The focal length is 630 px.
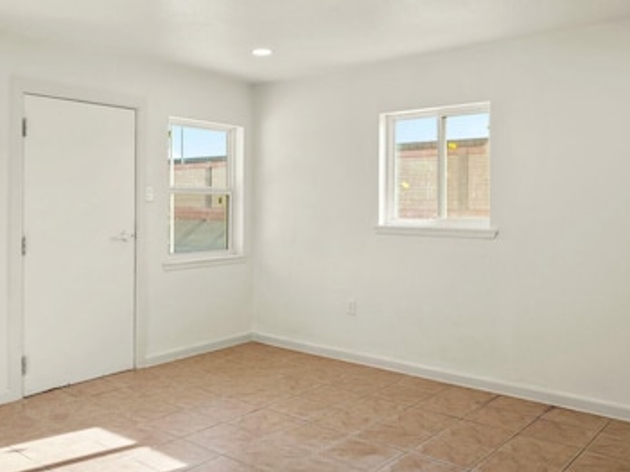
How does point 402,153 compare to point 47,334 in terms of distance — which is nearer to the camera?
point 47,334

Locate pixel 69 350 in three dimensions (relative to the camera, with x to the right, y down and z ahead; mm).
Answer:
(-1694, 790, 4200)

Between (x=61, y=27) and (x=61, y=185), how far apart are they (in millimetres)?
1032

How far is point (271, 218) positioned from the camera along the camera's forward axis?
5.57 meters

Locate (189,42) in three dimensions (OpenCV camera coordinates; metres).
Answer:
(-0.84, -1.29, 4.09)

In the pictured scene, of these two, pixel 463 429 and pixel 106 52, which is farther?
pixel 106 52

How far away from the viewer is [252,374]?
465 centimetres

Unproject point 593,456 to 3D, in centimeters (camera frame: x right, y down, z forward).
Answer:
(139, 111, 332)

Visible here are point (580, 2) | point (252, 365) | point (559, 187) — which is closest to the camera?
point (580, 2)

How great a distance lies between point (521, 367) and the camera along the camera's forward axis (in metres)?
4.28

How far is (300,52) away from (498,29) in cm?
130

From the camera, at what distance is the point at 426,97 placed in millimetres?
4631

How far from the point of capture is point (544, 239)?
416cm

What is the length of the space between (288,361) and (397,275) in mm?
1117

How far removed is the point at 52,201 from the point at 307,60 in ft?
6.84

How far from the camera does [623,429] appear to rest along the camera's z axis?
12.2ft

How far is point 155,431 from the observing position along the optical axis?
136 inches

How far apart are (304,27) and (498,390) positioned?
269 cm

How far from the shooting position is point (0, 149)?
3740 millimetres

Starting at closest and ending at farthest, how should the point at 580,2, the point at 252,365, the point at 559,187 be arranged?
the point at 580,2, the point at 559,187, the point at 252,365

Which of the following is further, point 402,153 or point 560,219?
point 402,153

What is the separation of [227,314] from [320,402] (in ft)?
5.49

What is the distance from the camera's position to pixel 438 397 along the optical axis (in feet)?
13.9
